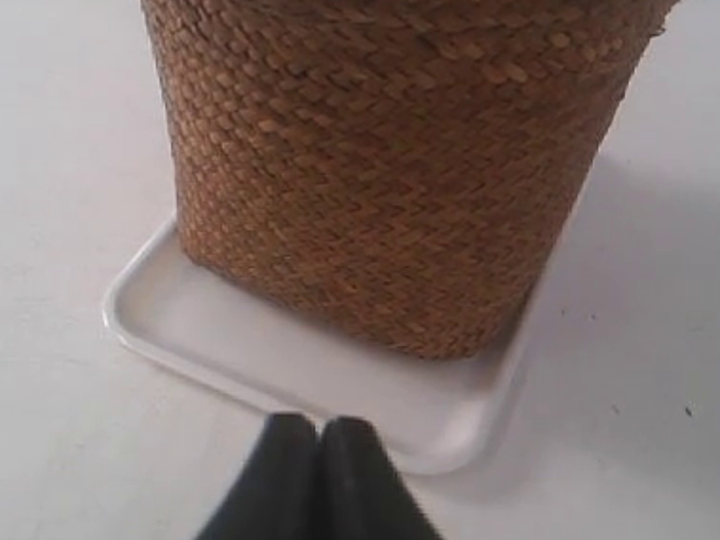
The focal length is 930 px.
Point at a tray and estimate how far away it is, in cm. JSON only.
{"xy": [285, 358], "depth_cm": 44.2}
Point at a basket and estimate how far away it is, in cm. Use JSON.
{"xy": [418, 111], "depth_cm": 30.7}
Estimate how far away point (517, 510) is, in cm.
39.0
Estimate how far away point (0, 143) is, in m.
0.548
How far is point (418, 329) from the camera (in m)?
0.419
